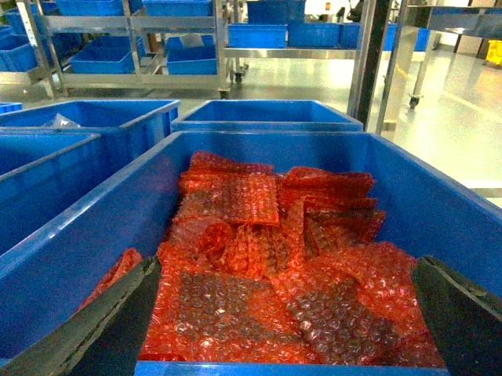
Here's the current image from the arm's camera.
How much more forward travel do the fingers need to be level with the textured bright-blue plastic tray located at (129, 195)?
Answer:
Around 20.6cm to go.
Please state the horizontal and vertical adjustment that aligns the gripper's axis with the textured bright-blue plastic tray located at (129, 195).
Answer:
Move 14.6cm left and 9.6cm down.
